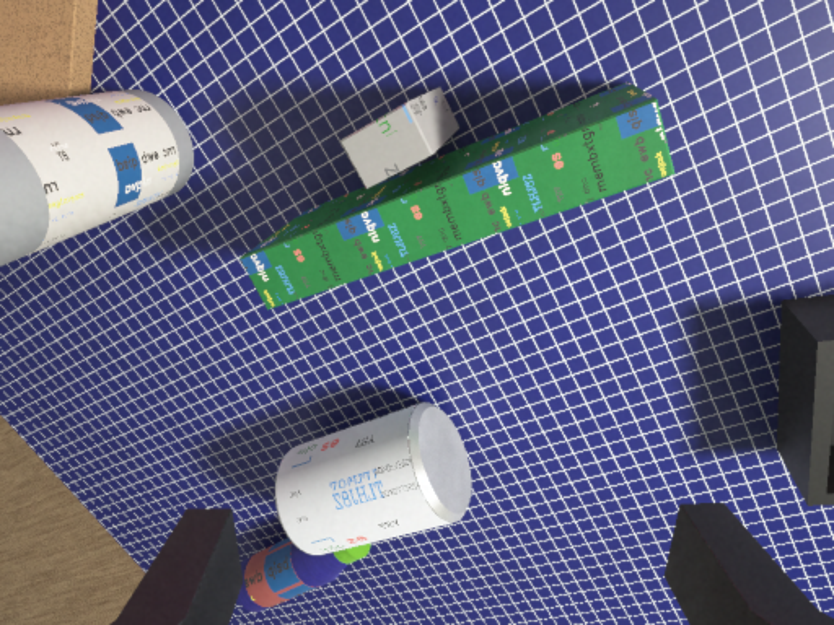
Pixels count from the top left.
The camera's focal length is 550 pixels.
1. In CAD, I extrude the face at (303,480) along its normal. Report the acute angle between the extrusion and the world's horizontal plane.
37 deg
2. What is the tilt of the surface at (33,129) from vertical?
0 deg
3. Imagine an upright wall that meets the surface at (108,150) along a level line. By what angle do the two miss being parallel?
0 deg
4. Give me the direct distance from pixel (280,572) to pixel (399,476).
18 centimeters
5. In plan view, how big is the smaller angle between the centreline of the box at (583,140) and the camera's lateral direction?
23 deg
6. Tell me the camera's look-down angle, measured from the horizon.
61 deg
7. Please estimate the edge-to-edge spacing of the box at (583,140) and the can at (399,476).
10 centimeters
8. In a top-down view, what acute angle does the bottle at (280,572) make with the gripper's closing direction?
40 deg
